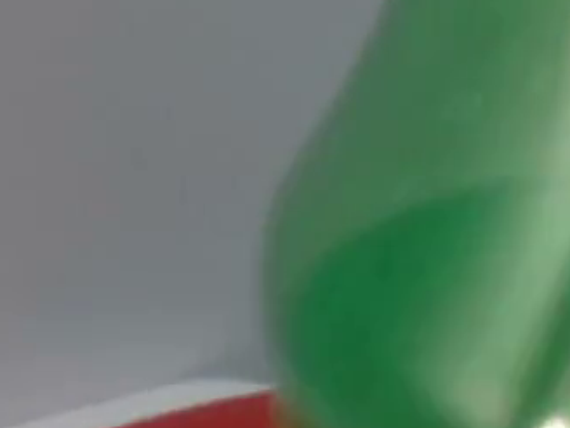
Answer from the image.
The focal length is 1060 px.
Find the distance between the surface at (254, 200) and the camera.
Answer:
31.0 cm
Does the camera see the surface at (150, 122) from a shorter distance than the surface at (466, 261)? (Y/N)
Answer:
Y
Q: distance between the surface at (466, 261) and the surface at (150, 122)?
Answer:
12.9 cm
